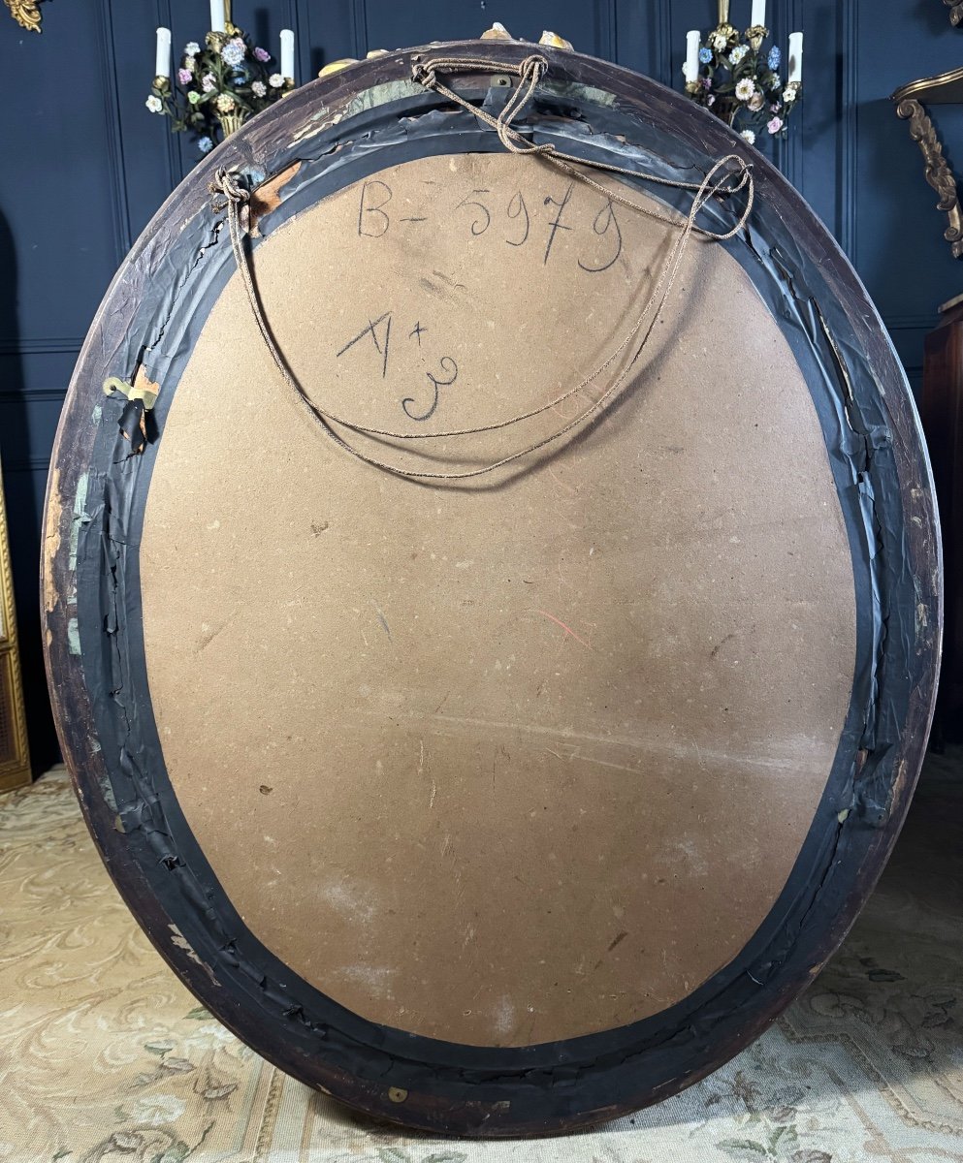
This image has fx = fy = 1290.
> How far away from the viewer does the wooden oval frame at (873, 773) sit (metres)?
1.29 metres
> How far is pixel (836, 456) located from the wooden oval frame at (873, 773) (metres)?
0.32 metres
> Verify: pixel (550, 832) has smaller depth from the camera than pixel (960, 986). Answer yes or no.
yes
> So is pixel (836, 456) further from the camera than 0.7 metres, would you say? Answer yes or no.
yes
